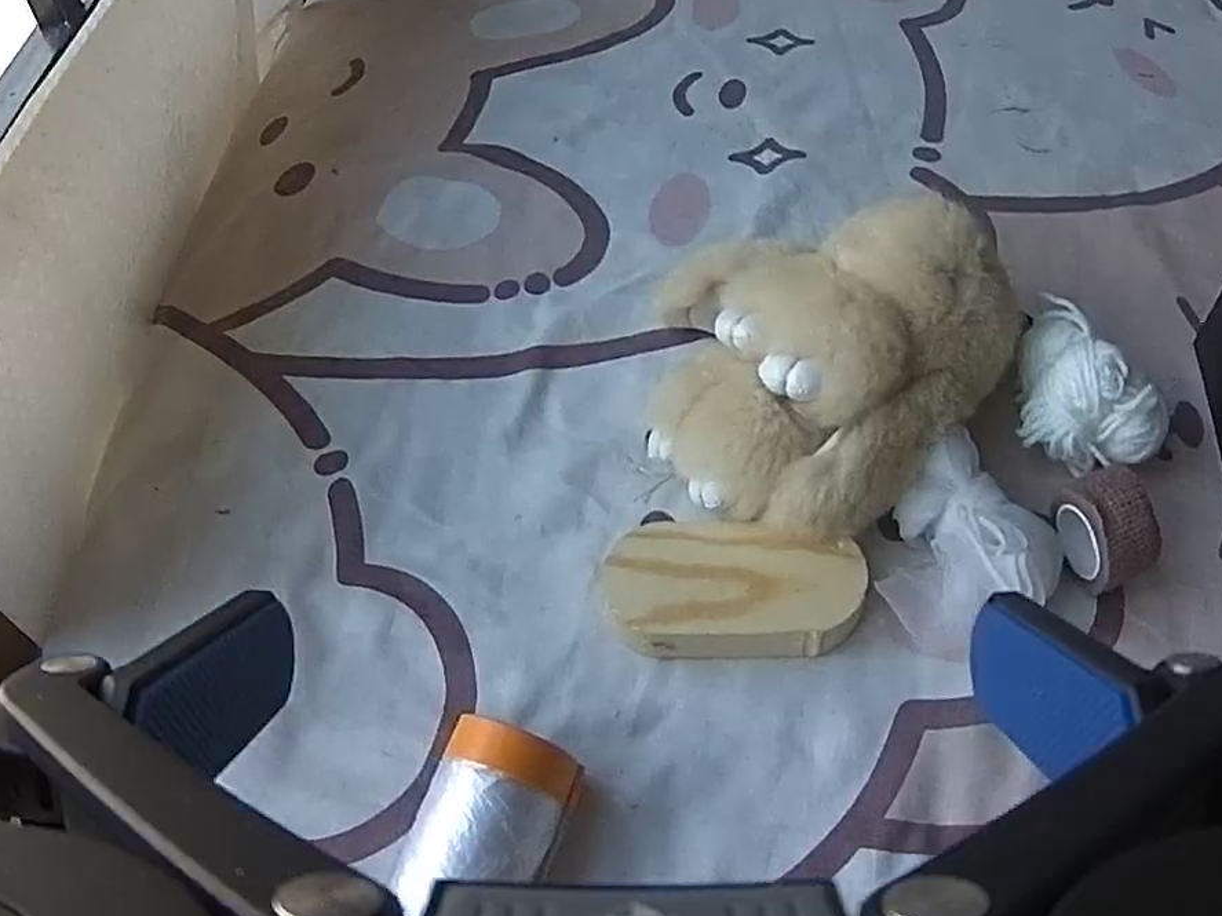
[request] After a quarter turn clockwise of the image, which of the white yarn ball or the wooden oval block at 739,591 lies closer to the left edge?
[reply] The wooden oval block
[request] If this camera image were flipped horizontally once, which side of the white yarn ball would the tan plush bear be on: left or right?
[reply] Right
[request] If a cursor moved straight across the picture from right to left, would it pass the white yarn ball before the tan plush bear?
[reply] Yes
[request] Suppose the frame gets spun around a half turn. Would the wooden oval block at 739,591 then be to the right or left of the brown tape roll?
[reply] Right
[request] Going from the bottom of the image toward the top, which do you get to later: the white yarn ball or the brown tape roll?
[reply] The white yarn ball
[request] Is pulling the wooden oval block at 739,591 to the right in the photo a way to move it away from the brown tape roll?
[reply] No
